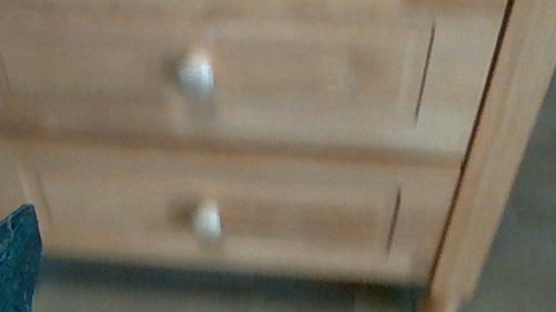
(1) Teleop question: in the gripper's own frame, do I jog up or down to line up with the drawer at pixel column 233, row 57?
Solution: Down.
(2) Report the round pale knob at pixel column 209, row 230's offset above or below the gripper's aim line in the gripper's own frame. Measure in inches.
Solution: 11.7 in down.
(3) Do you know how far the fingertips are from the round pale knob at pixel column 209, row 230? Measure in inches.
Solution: Approximately 17.1 in.
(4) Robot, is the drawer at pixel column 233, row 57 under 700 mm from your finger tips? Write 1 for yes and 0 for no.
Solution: 1
